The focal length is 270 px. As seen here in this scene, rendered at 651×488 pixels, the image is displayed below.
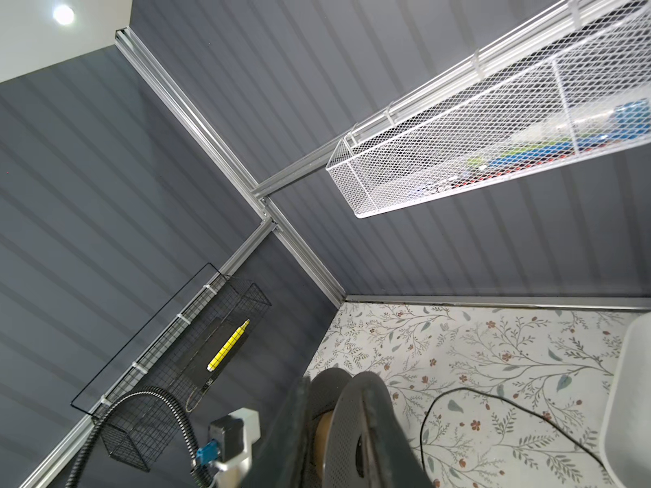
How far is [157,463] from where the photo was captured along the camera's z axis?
2.137 ft

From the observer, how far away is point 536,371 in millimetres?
467

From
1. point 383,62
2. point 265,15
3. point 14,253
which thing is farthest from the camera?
point 14,253

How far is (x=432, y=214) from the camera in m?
0.579

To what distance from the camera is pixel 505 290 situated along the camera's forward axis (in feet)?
2.016

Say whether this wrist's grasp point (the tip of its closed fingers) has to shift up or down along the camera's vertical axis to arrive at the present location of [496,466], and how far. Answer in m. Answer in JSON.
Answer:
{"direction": "down", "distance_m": 0.273}

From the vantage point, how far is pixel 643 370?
0.373 meters

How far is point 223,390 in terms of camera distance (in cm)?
75.4

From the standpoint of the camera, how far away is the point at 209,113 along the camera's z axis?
0.745m

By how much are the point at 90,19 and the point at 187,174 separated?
0.336 metres

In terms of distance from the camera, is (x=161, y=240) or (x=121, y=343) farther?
(x=161, y=240)

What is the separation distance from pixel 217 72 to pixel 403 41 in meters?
0.438

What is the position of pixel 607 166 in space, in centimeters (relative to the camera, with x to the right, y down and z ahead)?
(39.3, -10.1, 36.3)

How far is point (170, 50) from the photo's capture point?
0.656 m

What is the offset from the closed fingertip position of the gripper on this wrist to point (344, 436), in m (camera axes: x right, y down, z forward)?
(0.022, 0.184, 0.261)

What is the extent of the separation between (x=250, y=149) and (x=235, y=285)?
14.13 inches

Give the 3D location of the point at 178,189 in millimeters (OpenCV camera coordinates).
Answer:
(-385, -134, 737)

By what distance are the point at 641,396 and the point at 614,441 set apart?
0.091 meters

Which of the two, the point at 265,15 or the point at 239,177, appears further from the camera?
the point at 239,177

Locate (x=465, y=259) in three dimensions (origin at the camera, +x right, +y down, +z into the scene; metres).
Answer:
(0.321, 0.033, 0.614)

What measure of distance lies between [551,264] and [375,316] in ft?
1.504

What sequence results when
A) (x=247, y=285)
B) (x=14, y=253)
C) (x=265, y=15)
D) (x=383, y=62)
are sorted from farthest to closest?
1. (x=247, y=285)
2. (x=14, y=253)
3. (x=265, y=15)
4. (x=383, y=62)

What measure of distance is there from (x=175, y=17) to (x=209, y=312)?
63.7cm

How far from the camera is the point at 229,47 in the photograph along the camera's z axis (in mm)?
562

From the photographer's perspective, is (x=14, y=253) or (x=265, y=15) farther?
(x=14, y=253)

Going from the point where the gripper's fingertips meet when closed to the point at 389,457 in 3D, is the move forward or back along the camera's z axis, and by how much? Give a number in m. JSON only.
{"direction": "back", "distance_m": 0.034}

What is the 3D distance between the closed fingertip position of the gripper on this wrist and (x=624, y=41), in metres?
0.327
